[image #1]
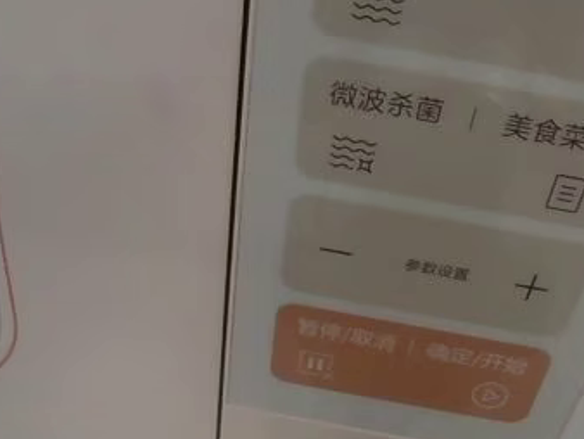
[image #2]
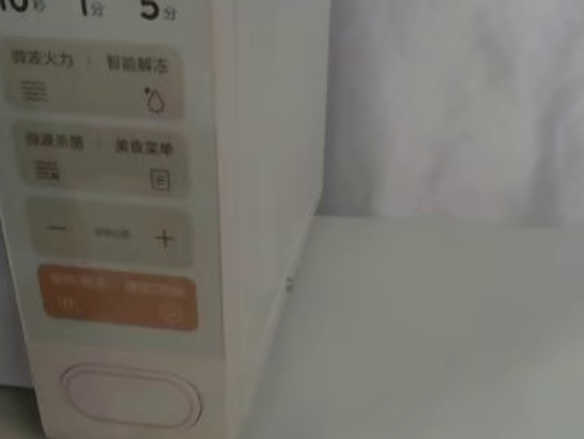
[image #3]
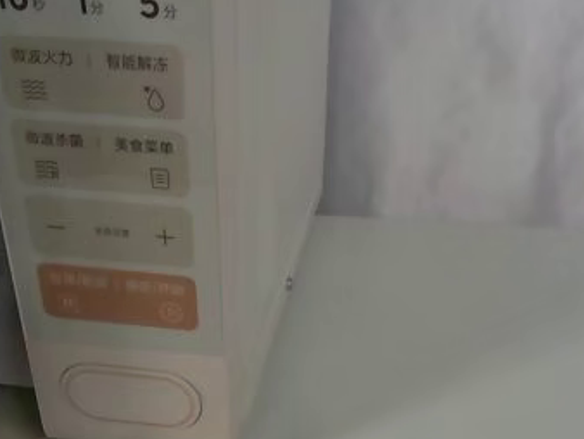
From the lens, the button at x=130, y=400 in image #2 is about 0.27 metres away.
